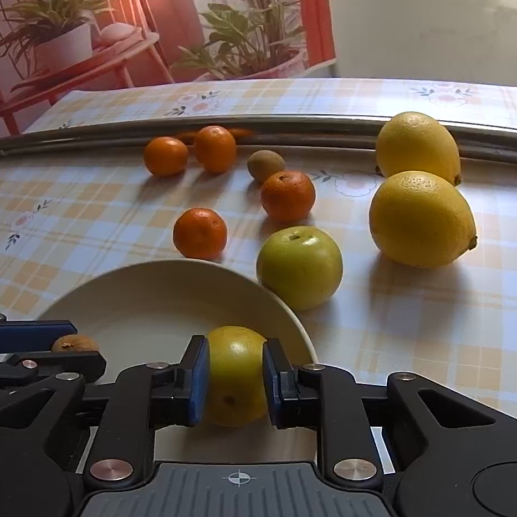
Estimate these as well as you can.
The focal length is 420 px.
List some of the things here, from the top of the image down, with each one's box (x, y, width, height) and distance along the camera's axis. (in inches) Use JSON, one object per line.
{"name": "yellow lemon", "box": [375, 112, 86, 74], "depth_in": 9.6}
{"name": "orange tangerine", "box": [193, 125, 44, 49], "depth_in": 13.0}
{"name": "orange tangerine", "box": [143, 136, 45, 41], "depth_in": 13.7}
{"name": "yellow lemon", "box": [369, 171, 108, 97], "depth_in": 7.9}
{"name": "orange tangerine", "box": [260, 171, 56, 53], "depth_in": 10.7}
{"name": "orange tangerine", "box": [173, 208, 54, 52], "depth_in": 10.5}
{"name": "beige plate", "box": [40, 259, 276, 204], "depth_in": 10.1}
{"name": "yellow lemon", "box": [203, 326, 64, 101], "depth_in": 5.8}

